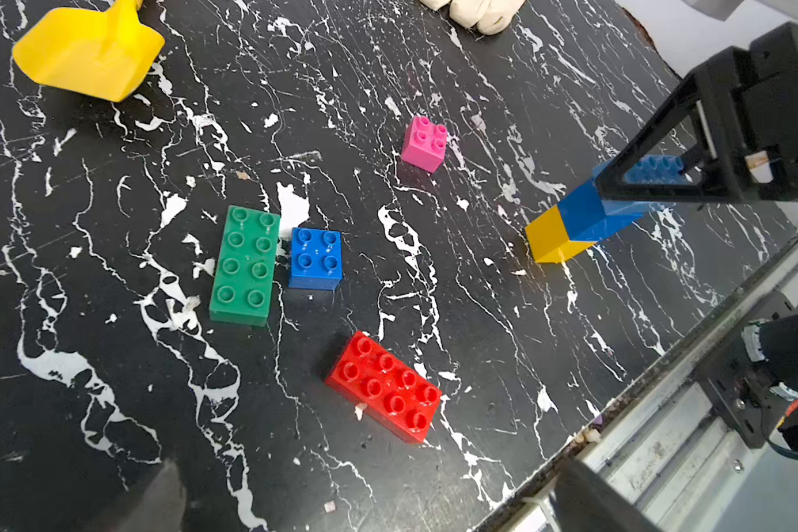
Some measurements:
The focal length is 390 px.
Input: To blur out the green brick seen at (x=251, y=232) for privacy, which half of the image should I blur, right or left?
A: left
B: right
Output: A: left
Input: Where would you grab the green brick seen at (x=251, y=232), its left or right side, to pull it out toward the nearest side edge of the image?
A: left
B: right
Output: A: left
